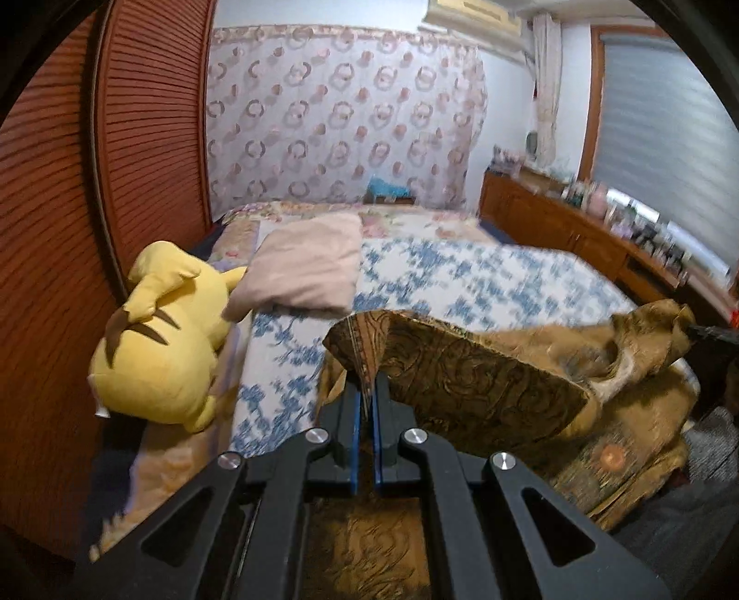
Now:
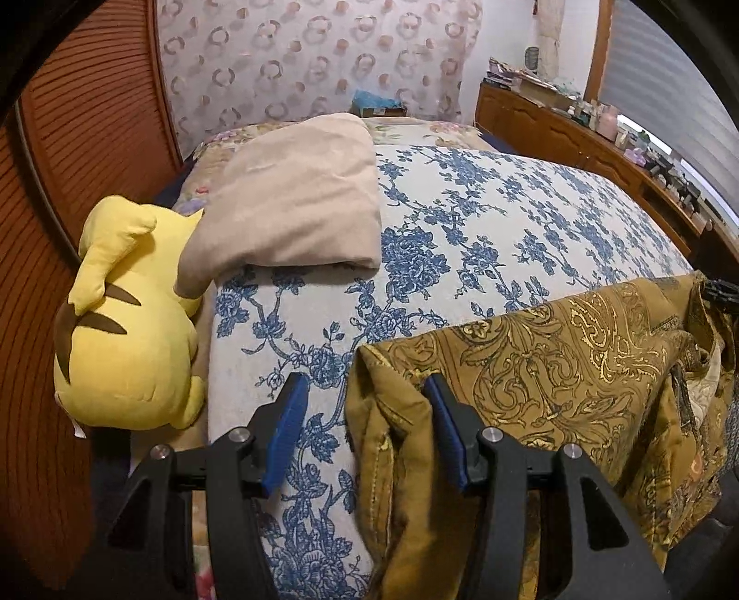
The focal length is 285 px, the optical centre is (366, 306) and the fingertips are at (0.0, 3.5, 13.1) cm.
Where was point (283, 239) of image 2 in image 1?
[297, 291]
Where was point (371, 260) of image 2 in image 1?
[345, 308]
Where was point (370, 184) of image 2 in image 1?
[353, 266]
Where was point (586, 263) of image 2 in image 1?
[506, 317]
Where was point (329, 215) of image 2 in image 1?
[324, 282]
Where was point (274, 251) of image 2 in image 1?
[291, 297]
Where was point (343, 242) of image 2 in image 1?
[330, 297]
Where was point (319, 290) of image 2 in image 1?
[314, 321]
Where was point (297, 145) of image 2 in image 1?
[310, 236]
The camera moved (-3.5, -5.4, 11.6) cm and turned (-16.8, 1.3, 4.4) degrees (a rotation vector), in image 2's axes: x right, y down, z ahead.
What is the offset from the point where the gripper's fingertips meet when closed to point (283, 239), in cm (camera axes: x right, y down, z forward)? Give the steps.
In image 1: (297, 291)
Lens distortion: too large to triangulate
Estimated depth ≈ 15.5 cm
Right of the camera ≈ -4.8 cm
Down from the camera ≈ -3.8 cm
Offset = (right, down, depth) - fingertips = (-4.8, -3.8, 15.5) - (0.0, 3.5, 13.1) = (-4.8, -7.3, 2.4) cm
Between the fingers? no
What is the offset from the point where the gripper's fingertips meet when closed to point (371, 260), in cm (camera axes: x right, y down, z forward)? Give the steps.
In image 1: (345, 308)
Lens distortion: small
Without the rotation = (345, 308) rotated by (16.8, -1.3, -4.4) degrees = (334, 224)
Disparity in x = 334 - 371 = -37 px
Pixels from centre = 334 - 366 = -32 px
Depth = (focal length * move right - pixels from centre * move ahead) / disparity = (285 * (-3.5) - (-32) * 11.6) / (-37) = (-997.5 - (-371.2)) / (-37) = -626.3 / (-37) = 16.9 cm
Right of the camera = (x - centre x) * depth / focal length = (371 - 366) * 16.9 / 285 = 0.3 cm
Down from the camera = (y - centre y) * depth / focal length = (260 - 306) * 16.9 / 285 = -2.7 cm
Offset = (right, down, depth) - fingertips = (0.3, -2.7, 16.9) - (0.0, 3.5, 13.1) = (0.3, -6.2, 3.8) cm
Between the fingers? no
